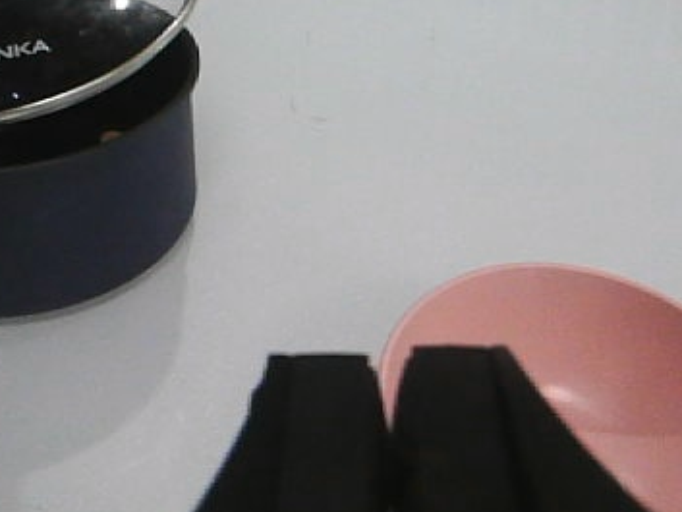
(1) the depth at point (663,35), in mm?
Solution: Around 671 millimetres.
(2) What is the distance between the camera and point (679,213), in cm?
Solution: Maybe 50.8 centimetres.
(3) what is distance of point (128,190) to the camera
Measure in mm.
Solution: Looks like 408 millimetres.
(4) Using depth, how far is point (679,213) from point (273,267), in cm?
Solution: It's about 22.2 centimetres.
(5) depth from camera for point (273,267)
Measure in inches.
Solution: 18.1 inches or so.
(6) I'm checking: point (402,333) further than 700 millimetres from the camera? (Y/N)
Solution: N.
